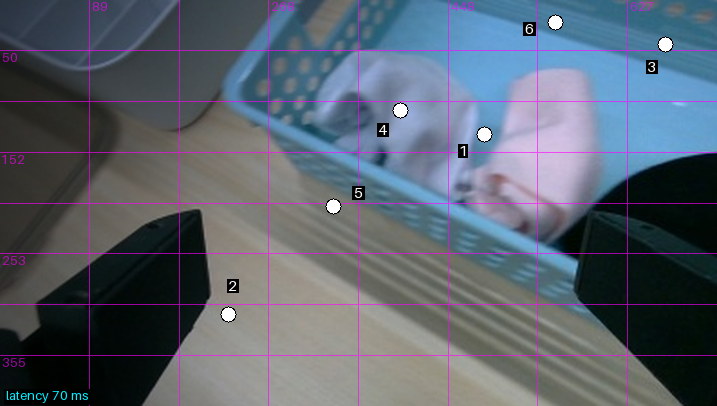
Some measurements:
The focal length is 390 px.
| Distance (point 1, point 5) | 10.7 cm |
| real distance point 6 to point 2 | 28.6 cm |
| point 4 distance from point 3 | 19.8 cm |
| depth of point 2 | 23.3 cm |
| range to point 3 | 24.8 cm |
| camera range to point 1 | 24.9 cm |
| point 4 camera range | 18.2 cm |
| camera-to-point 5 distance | 24.7 cm |
